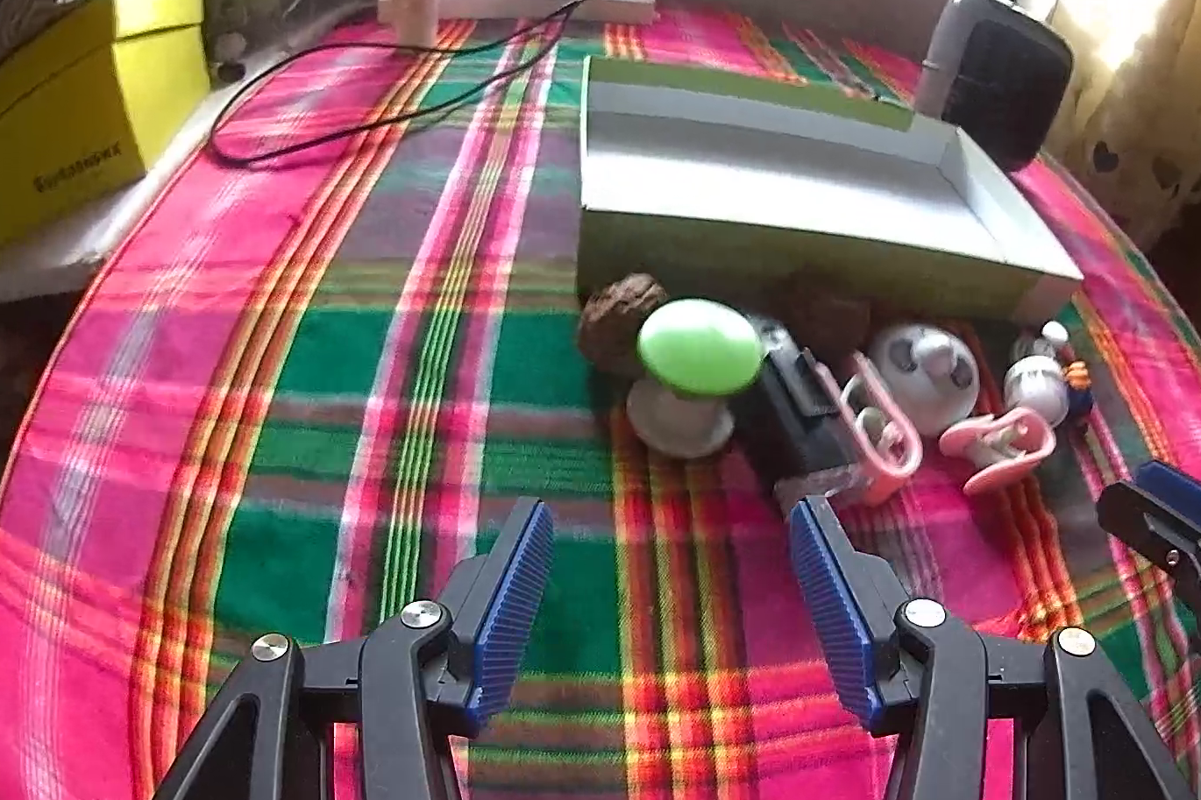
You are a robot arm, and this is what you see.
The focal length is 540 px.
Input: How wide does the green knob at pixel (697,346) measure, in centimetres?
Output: ~3.3 centimetres
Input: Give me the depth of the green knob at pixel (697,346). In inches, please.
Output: ~5.5 inches
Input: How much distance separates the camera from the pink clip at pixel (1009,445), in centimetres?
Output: ~16.5 centimetres
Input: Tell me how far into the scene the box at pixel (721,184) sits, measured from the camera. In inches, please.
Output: ~9.7 inches
